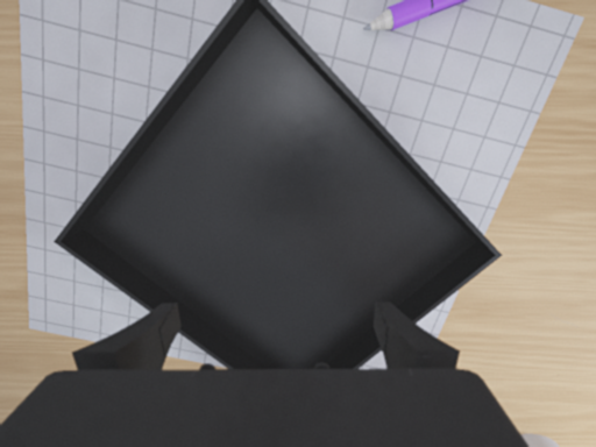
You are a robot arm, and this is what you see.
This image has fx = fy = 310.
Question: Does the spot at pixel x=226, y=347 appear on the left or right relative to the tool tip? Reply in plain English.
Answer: left

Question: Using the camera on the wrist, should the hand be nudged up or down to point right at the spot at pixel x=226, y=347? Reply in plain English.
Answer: Should be down.

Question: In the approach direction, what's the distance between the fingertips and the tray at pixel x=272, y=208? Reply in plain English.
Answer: 4.5 inches more.

